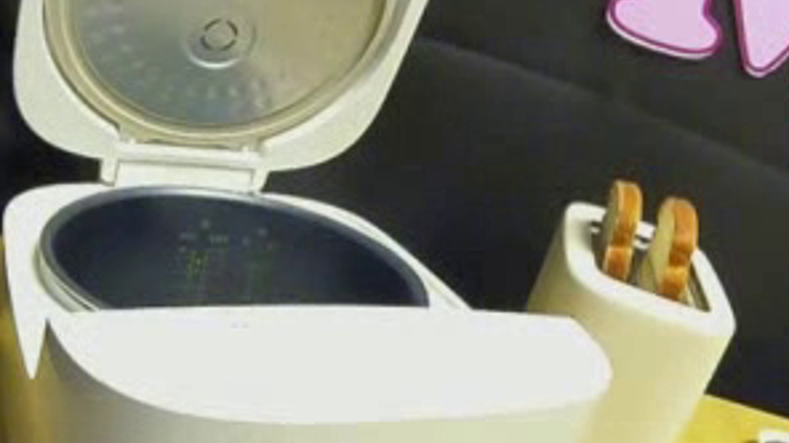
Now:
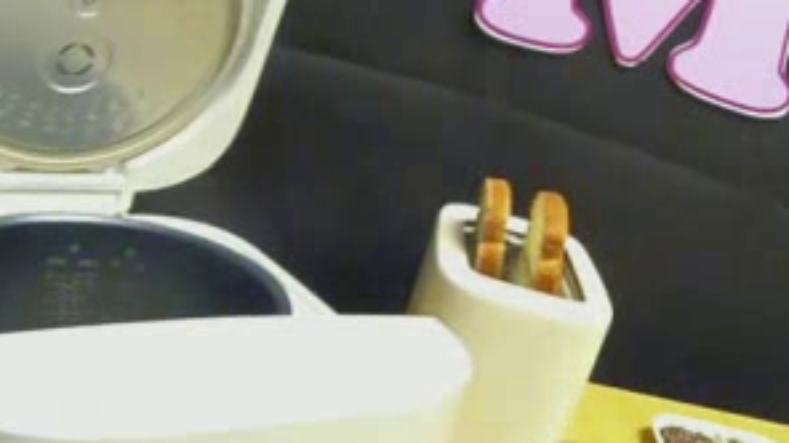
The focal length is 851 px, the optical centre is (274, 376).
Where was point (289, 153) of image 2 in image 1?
[418, 142]
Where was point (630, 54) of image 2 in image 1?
[759, 64]
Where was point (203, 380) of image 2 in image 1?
[349, 368]
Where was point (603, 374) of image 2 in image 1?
[719, 386]
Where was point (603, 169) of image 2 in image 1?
[727, 178]
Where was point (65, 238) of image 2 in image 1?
[197, 213]
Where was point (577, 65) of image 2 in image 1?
[706, 72]
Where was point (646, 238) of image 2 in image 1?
[766, 251]
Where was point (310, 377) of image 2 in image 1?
[451, 372]
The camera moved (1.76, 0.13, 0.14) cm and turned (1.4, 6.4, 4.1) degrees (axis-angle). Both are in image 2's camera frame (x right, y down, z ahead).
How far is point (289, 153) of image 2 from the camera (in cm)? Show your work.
Match in image 1: (418, 142)
Lens distortion: too large to triangulate
Depth by eye ≈ 76.3 cm
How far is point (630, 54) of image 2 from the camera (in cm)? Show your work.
Match in image 1: (759, 64)
Lens distortion: too large to triangulate
Depth by eye ≈ 71.3 cm
